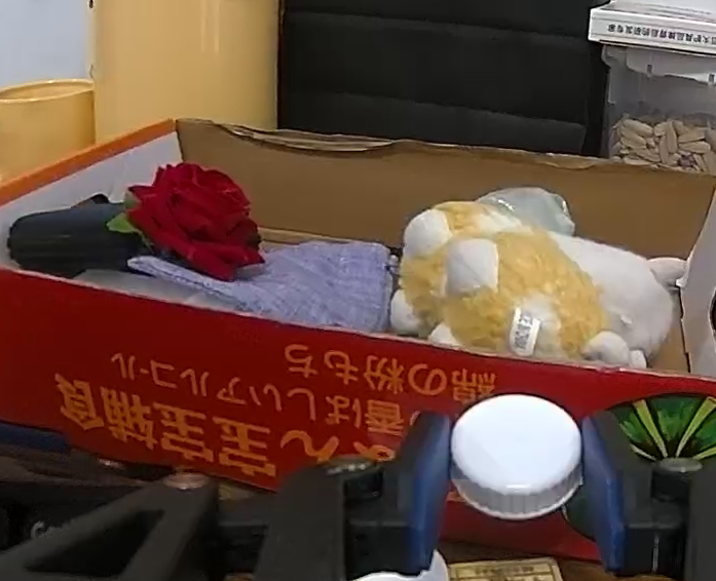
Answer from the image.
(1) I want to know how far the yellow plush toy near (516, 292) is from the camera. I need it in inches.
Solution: The distance from the camera to the yellow plush toy near (516, 292) is 8.9 in.
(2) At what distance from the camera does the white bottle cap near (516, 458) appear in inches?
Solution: In this image, the depth of the white bottle cap near (516, 458) is roughly 5.1 in.
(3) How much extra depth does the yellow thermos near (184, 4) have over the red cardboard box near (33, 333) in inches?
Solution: The depth of the yellow thermos near (184, 4) exceeds that of the red cardboard box near (33, 333) by 8.9 in.
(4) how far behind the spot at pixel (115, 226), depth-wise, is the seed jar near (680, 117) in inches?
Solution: The additional distance from the camera to the seed jar near (680, 117), beyond the spot at pixel (115, 226), is 7.6 in.
